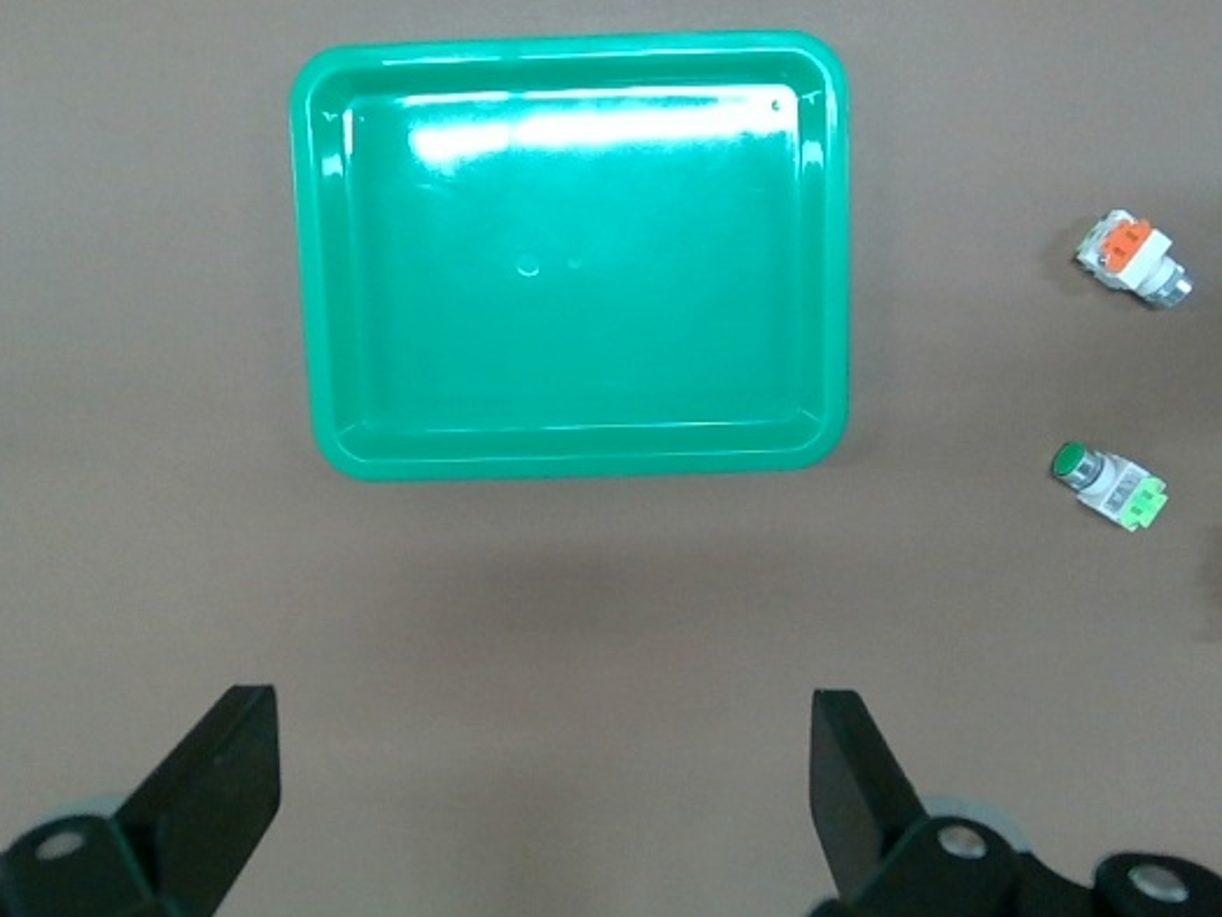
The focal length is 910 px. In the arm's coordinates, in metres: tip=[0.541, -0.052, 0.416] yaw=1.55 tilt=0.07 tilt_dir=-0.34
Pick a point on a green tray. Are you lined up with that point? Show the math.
Green tray: at (574, 241)
Spot straight below the gripper: (603, 361)
Offset right in the picture ≈ -0.017 m
Offset up in the picture ≈ 0.077 m
Picture right, in the arm's axes = (cos(yaw), sin(yaw)) = (cos(1.55), sin(1.55)) = (0.021, 1.000)
Picture up, in the arm's axes = (-sin(yaw), cos(yaw)) = (-1.000, 0.021)
Move = offset right × picture right + offset up × picture up = -0.017 × (0.021, 1.000) + 0.077 × (-1.000, 0.021) = (-0.077, -0.015) m
New position = tip + move = (0.541, -0.052) + (-0.077, -0.015) = (0.464, -0.067) m
Distance to move = √((-0.077)² + (-0.015)²) = 0.078 m
Lined up (within 0.02 m)? 0.078 ≥ 0.02, so no
